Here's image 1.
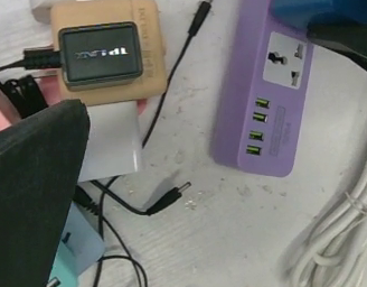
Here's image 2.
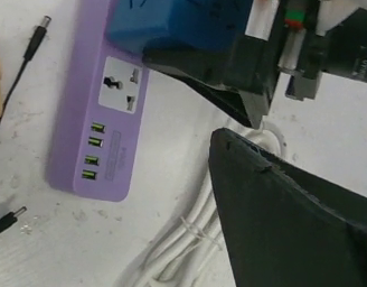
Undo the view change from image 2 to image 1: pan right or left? right
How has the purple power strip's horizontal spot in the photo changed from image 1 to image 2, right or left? left
